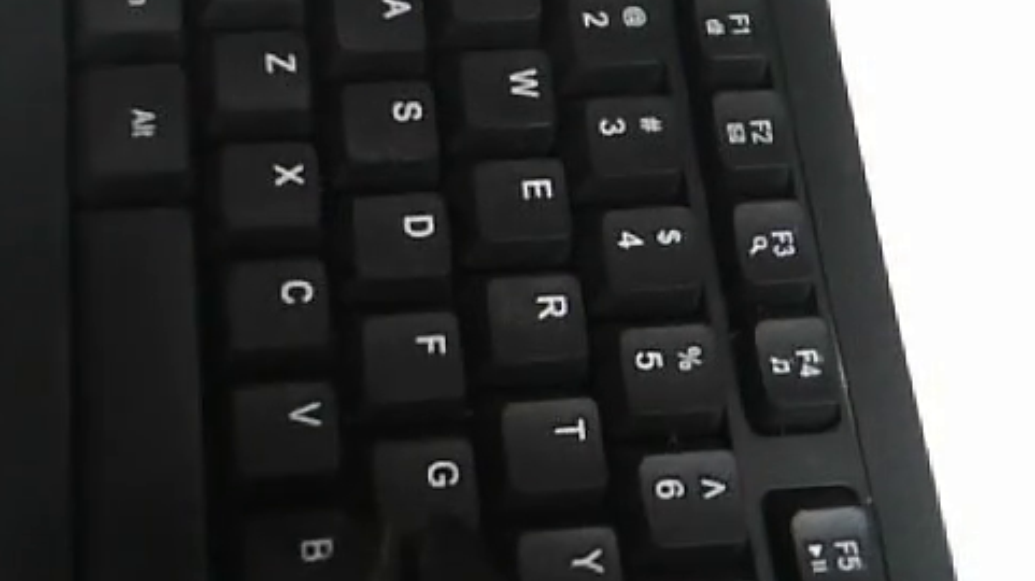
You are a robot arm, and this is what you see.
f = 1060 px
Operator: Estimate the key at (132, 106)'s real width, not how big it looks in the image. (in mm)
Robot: Looks like 16 millimeters.
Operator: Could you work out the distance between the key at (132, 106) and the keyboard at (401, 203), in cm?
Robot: Looks like 4.4 centimeters.
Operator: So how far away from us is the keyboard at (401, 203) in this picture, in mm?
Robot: Looks like 161 millimeters.
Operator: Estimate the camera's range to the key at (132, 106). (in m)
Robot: Its depth is about 0.163 meters.
